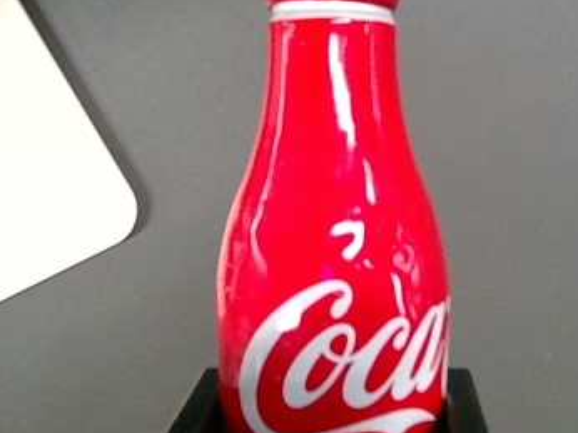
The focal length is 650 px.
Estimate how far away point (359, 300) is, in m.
0.120
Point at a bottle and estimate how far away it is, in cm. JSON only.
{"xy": [333, 291], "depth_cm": 12.0}
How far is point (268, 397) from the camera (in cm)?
12.6
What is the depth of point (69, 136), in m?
0.525
